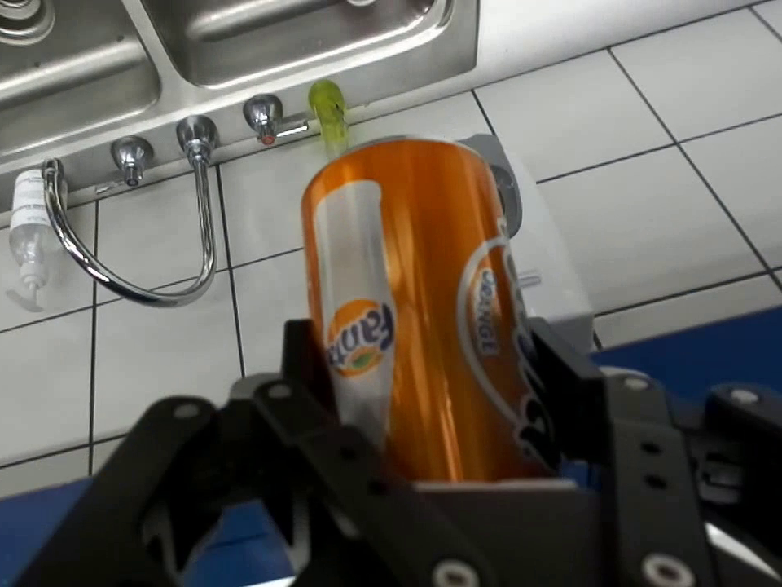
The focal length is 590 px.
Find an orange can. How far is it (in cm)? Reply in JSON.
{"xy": [415, 302], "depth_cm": 13.7}
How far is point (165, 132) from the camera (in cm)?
86.5
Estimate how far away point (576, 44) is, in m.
0.873
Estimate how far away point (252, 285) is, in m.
0.804
